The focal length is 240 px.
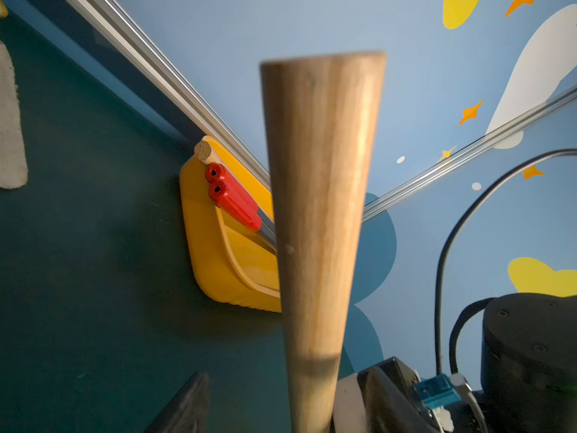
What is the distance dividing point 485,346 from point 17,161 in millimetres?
346

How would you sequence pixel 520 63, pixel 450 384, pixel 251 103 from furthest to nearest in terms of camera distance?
pixel 520 63 > pixel 251 103 > pixel 450 384

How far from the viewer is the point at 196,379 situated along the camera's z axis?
8.4cm

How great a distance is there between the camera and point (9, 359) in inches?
5.04

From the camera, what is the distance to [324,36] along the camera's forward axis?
39.6 centimetres

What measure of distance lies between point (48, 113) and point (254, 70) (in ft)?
0.874

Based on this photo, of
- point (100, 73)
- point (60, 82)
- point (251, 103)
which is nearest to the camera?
point (60, 82)

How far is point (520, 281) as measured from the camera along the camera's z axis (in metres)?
0.639

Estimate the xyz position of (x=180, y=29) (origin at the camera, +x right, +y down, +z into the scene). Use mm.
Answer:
(-139, -223, 328)

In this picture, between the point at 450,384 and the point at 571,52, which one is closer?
the point at 450,384

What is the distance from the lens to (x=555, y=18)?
51.0 centimetres

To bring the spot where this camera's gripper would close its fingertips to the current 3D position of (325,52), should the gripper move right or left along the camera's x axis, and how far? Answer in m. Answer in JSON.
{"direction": "right", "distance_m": 0.059}

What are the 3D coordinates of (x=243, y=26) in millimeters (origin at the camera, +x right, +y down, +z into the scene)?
(-62, -240, 349)

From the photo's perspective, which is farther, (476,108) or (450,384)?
(476,108)

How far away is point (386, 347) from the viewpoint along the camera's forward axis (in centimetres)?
71.5

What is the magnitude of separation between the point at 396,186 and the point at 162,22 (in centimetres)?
73.4

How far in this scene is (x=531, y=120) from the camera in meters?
0.725

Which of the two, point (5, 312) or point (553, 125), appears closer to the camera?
point (5, 312)

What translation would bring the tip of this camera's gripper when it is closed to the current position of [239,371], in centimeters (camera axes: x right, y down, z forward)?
(-5.8, 11.6, 18.6)

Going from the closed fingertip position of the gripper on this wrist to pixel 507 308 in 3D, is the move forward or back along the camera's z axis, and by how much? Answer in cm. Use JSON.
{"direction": "forward", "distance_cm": 6.4}

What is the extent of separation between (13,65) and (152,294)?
0.228m

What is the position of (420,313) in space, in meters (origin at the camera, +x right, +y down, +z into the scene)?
(0.395, 0.274, 0.708)

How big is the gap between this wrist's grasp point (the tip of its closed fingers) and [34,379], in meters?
0.155

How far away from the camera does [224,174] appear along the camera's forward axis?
10.56 inches

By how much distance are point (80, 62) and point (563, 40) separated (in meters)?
0.905

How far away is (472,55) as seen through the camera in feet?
1.683

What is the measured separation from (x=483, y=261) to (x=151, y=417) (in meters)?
0.837
